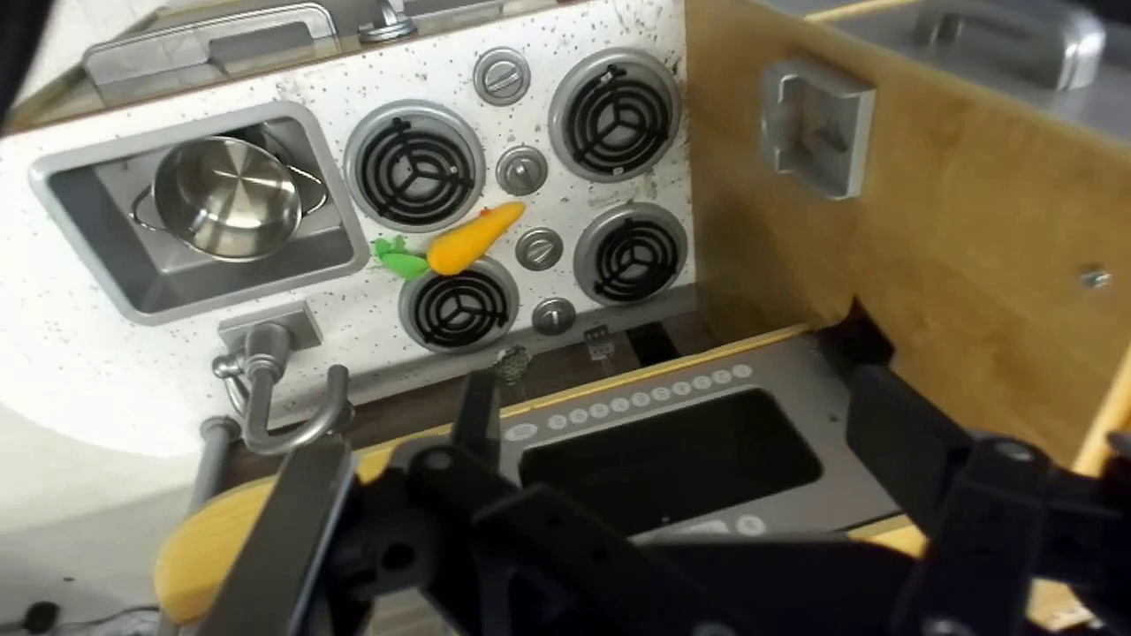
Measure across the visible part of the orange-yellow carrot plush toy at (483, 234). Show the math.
Actual size ≈ 10.8 cm
Opposite edges: (430, 265), (521, 214)
Apparent size = √((521 − 430)² + (265 − 214)²) = 104 px
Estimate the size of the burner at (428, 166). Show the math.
Actual size ≈ 12.8 cm
Opposite edges: (346, 166), (483, 166)
Apparent size = 483 − 346 = 137 px
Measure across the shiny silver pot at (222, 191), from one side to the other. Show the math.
Actual size ≈ 11.7 cm
Opposite edges: (207, 254), (254, 145)
Apparent size = √((254 − 207)² + (254 − 145)²) = 119 px
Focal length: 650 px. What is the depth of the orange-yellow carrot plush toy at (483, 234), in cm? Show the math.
Distance from the camera = focal length × actual size ÷ apparent size = 650 × 10.8 ÷ 104 = 67.5 cm
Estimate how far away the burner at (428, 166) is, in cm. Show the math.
Distance from the camera = focal length × actual size ÷ apparent size = 650 × 12.8 ÷ 137 = 60.7 cm
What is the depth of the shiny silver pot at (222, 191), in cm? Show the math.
Distance from the camera = focal length × actual size ÷ apparent size = 650 × 11.7 ÷ 119 = 63.9 cm
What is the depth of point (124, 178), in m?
0.60
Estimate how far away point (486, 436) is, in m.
0.13
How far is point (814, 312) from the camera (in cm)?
47.8
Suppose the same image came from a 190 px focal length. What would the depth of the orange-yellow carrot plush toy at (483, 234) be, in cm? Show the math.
Distance from the camera = focal length × actual size ÷ apparent size = 190 × 10.8 ÷ 104 = 19.7 cm
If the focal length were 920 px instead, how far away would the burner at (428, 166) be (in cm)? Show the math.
Distance from the camera = focal length × actual size ÷ apparent size = 920 × 12.8 ÷ 137 = 86.0 cm
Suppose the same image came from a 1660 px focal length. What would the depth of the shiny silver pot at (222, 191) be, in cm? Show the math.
Distance from the camera = focal length × actual size ÷ apparent size = 1660 × 11.7 ÷ 119 = 163.2 cm
